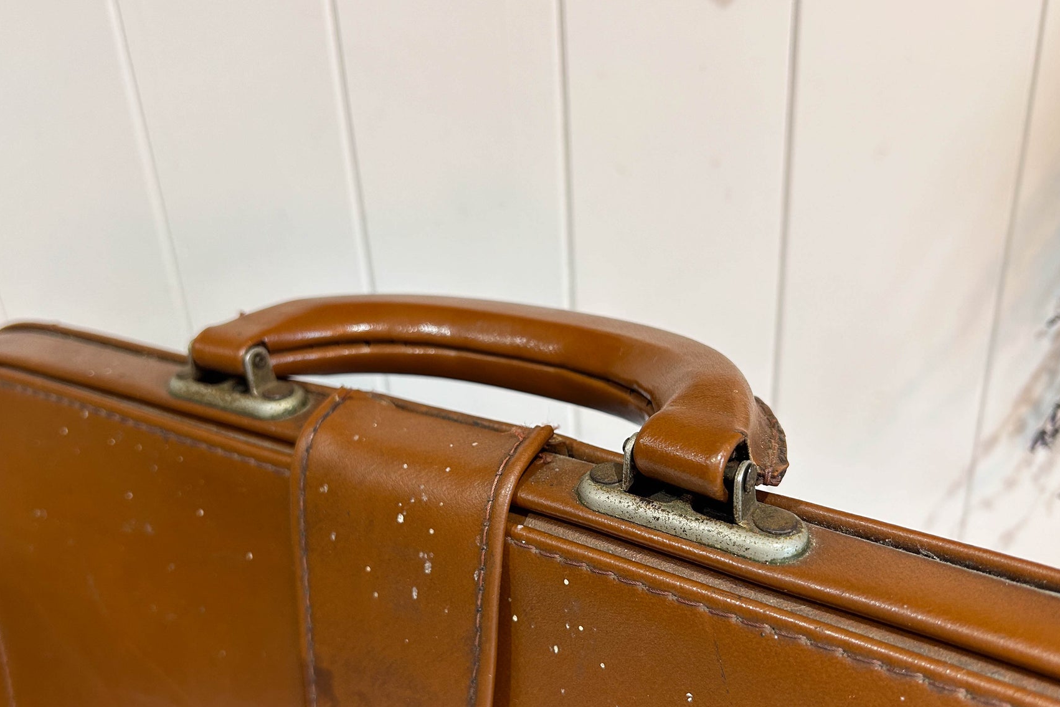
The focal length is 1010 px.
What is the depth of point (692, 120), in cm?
32.9
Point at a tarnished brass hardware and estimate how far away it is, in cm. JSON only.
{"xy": [690, 512], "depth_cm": 21.0}
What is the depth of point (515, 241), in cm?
36.7
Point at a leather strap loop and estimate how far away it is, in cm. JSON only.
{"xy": [530, 364], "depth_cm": 27.0}
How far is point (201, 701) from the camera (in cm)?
27.1
